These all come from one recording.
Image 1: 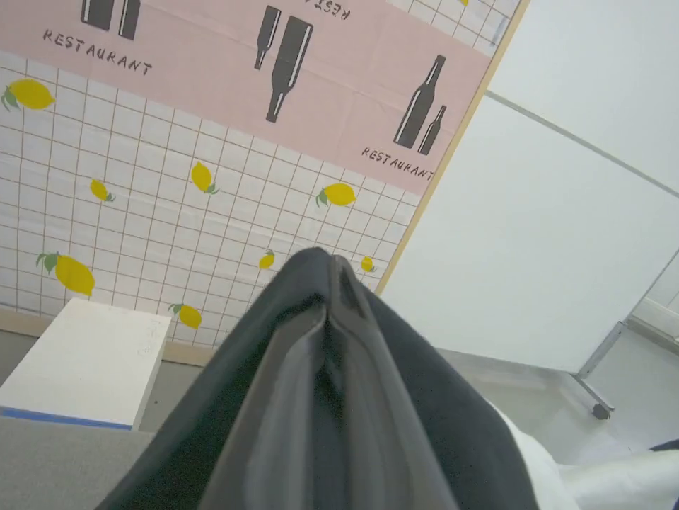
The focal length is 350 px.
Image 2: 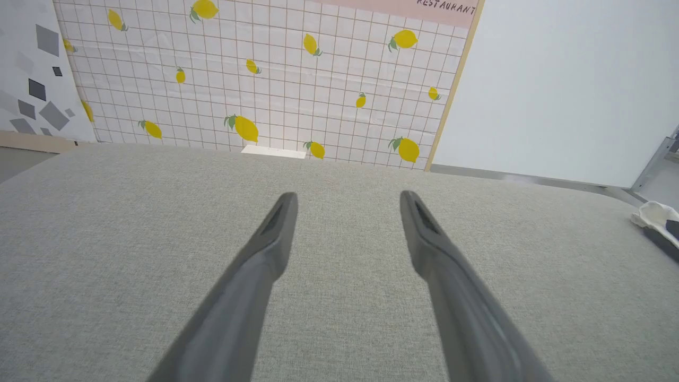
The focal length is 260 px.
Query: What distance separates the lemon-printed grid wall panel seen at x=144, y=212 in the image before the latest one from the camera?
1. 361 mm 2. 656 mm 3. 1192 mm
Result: 2. 656 mm
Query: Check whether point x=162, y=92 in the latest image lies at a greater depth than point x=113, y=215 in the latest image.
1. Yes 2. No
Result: 1. Yes
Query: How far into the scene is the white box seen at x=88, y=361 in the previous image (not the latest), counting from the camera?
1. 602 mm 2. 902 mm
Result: 1. 602 mm
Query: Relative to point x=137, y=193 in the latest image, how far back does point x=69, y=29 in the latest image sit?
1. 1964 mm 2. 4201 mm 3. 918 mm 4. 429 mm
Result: 4. 429 mm
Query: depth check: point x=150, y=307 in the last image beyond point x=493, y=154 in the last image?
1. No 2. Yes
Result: 1. No
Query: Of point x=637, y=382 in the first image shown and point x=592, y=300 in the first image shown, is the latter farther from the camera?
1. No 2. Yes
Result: 1. No
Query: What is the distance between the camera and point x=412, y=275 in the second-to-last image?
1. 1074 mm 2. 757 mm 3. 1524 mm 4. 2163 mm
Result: 1. 1074 mm
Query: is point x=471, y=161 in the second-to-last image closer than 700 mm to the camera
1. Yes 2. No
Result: 2. No
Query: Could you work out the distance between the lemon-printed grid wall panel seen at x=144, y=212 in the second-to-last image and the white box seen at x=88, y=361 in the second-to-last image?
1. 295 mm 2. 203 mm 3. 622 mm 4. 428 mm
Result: 1. 295 mm
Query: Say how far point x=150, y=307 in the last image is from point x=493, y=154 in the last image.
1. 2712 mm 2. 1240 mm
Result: 2. 1240 mm
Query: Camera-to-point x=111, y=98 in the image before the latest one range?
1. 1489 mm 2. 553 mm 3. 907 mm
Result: 2. 553 mm
